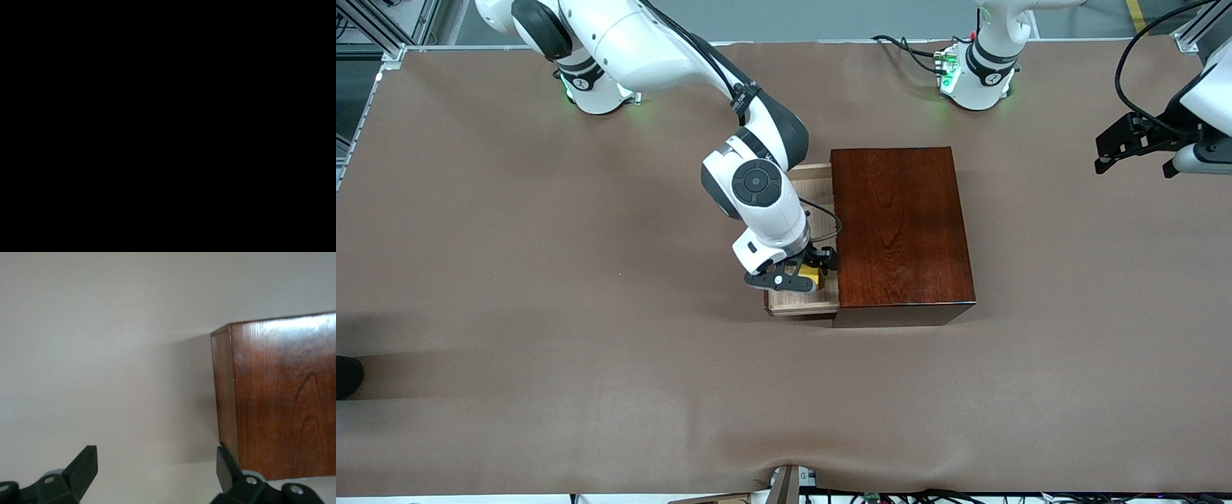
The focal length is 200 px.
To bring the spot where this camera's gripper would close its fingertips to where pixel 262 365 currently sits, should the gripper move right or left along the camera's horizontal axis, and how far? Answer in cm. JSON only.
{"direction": "right", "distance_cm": 19.5}

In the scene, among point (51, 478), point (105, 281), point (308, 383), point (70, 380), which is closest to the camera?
point (51, 478)

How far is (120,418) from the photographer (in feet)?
2.121

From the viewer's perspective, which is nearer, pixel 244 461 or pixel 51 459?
pixel 244 461

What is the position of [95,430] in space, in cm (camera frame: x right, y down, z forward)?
(-24.0, 16.3, 65.4)

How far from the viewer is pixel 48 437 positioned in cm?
66.1

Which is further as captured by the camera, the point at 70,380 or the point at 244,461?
the point at 70,380

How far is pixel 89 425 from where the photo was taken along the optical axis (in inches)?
25.69

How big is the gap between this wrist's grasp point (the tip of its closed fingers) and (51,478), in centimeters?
8.0

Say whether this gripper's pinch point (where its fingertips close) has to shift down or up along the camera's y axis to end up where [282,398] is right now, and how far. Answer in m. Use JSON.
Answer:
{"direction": "up", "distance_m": 0.026}

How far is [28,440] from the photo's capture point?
66.3 cm

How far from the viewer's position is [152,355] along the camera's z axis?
2.029 ft

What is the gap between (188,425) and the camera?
64.4 centimetres

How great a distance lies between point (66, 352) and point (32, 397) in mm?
187

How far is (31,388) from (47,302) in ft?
0.898

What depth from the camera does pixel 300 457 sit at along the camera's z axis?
0.427m

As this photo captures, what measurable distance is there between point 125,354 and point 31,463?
0.486 m

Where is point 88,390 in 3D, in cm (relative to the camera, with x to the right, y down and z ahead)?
(-25.5, 3.3, 63.8)

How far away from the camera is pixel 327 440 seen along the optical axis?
421 millimetres

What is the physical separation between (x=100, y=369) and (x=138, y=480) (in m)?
0.385

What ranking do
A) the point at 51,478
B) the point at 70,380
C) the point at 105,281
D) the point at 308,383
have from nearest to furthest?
the point at 51,478, the point at 308,383, the point at 105,281, the point at 70,380

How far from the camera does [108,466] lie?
2.195 ft

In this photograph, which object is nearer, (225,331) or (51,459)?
(225,331)

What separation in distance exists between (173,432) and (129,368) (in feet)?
0.800

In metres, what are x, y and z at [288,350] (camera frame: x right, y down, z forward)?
(0.235, -0.059, 0.400)

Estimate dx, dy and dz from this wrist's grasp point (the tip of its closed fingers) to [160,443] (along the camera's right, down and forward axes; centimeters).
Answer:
(-2.0, 14.2, 49.0)

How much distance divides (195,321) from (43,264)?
477mm
